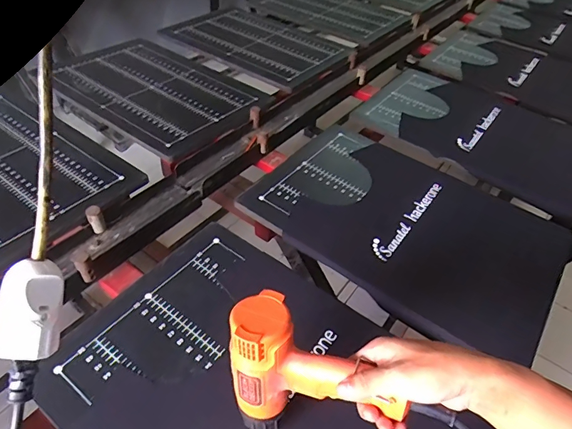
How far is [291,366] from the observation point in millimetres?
413

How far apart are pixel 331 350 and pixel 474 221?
50.5 cm

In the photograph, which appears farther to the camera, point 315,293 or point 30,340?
point 315,293

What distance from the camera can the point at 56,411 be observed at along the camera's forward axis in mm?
538

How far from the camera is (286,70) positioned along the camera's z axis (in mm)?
1305

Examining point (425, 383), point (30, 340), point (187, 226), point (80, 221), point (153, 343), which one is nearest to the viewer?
point (30, 340)

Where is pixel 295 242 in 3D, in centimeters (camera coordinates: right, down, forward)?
(1.9, 5.4, 79.4)

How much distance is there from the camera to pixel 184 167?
3.077ft

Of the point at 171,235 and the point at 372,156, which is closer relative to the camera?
the point at 372,156

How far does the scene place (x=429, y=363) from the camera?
0.35 m

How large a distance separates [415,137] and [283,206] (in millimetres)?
460

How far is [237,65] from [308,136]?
132.8cm

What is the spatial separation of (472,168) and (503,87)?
571 millimetres

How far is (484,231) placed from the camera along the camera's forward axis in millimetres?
928

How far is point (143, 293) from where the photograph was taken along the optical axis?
67.4 cm

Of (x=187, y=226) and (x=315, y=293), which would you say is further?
(x=187, y=226)

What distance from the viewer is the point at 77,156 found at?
3.068 feet

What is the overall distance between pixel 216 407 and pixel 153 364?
11.2cm

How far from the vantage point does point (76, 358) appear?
59.4 centimetres

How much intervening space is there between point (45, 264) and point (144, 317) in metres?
0.38

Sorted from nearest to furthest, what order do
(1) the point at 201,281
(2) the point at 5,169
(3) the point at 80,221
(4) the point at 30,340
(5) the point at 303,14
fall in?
(4) the point at 30,340
(1) the point at 201,281
(3) the point at 80,221
(2) the point at 5,169
(5) the point at 303,14

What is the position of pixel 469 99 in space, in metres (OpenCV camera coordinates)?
(0.571, -0.360, 1.267)

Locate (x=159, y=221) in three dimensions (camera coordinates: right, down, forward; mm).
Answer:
(-245, 14, 785)
